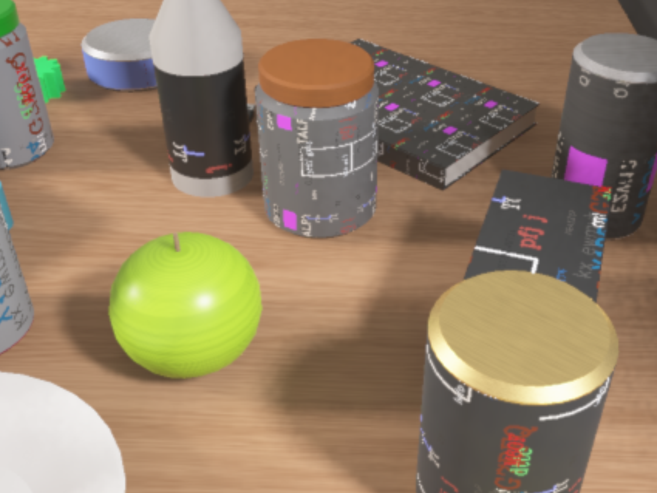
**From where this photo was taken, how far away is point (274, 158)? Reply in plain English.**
50.9 cm or so.

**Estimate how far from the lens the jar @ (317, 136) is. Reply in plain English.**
Its depth is about 48.7 cm.

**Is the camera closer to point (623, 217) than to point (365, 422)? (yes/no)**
no

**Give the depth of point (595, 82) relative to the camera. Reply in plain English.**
The depth is 47.0 cm.

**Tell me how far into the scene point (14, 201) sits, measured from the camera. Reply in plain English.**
About 58.1 cm.

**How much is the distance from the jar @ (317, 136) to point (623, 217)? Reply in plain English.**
Just about 20.6 cm.

